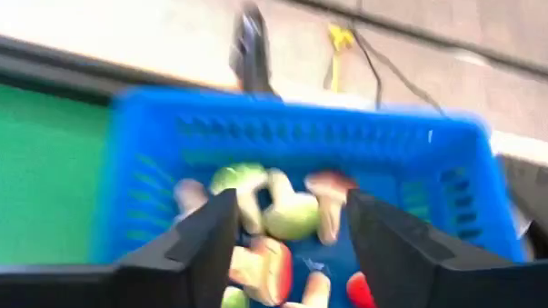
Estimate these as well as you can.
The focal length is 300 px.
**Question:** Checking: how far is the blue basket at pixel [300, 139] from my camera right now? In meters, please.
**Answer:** 0.133 m from the camera.

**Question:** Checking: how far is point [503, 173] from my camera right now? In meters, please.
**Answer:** 0.175 m from the camera.

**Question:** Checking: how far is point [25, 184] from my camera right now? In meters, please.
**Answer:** 0.142 m from the camera.

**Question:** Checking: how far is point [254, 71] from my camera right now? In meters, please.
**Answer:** 0.153 m from the camera.

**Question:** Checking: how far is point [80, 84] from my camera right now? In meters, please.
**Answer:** 0.152 m from the camera.

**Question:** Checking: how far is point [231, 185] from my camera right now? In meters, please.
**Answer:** 0.132 m from the camera.

